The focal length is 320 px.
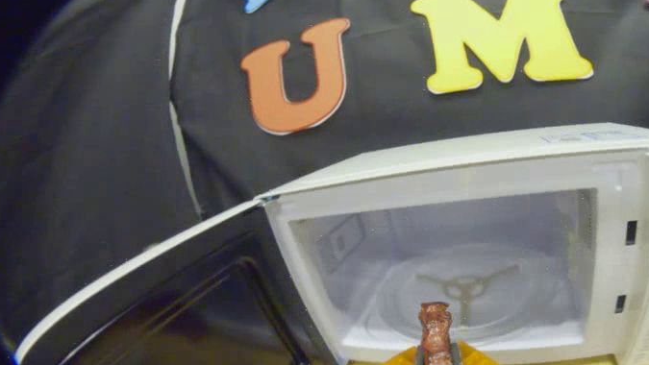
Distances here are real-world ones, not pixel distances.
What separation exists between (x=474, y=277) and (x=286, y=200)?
0.980 feet

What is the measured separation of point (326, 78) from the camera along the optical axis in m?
0.687

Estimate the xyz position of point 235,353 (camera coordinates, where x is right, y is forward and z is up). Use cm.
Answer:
(-9.4, 23.4, -16.5)

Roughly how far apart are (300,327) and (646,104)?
2.565ft

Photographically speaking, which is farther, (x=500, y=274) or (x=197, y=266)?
(x=500, y=274)

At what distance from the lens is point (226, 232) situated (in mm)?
255

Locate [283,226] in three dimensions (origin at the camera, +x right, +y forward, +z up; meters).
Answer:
(-0.040, 0.289, -0.045)

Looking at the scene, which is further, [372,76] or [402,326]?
[372,76]

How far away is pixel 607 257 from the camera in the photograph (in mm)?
162

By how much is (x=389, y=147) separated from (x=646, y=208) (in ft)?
1.814

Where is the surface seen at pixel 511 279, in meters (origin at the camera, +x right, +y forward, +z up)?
(0.249, 0.343, -0.147)

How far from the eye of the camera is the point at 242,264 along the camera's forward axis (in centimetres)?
26.8

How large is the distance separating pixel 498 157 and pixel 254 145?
2.130 feet

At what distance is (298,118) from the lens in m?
0.720

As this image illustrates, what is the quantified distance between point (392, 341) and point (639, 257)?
0.282 metres

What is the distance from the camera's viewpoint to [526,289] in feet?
1.014

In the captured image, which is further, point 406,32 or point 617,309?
point 406,32

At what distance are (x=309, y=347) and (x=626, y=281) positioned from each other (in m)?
0.335

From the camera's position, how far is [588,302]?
0.593 ft

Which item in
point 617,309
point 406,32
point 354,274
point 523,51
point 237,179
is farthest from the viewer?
point 237,179

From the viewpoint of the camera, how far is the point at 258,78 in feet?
2.417

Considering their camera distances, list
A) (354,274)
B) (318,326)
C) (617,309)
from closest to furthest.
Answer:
(617,309)
(318,326)
(354,274)

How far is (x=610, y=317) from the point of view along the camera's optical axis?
0.538 ft
